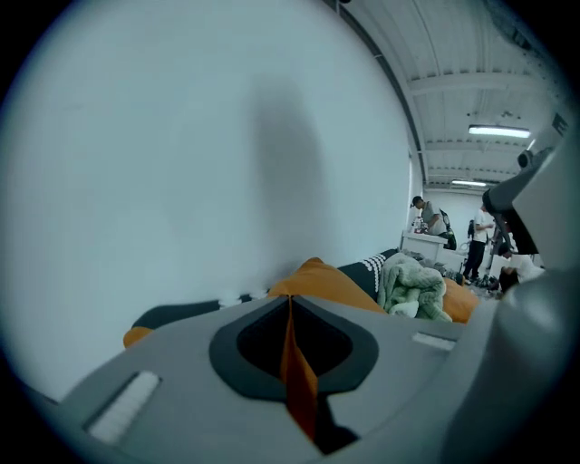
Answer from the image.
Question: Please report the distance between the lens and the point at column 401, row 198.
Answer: 107.8 cm from the camera.

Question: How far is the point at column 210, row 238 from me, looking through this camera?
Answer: It's roughly 23.1 cm from the lens.

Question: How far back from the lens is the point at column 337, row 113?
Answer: Looks like 39.8 cm.

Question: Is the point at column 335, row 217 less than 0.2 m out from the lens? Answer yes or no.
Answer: no

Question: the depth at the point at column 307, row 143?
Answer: That's 33.6 cm.

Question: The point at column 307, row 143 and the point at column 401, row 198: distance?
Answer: approx 127.1 cm

